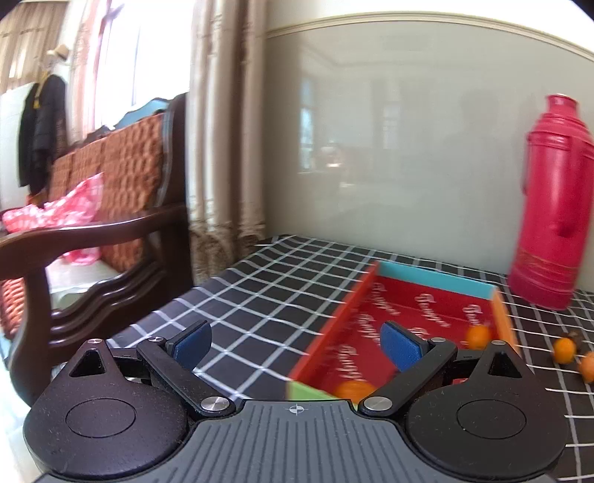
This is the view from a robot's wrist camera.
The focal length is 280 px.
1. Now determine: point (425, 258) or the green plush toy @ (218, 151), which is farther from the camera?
no green plush toy visible
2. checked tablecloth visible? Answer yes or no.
yes
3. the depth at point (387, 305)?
347 mm
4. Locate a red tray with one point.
(408, 319)
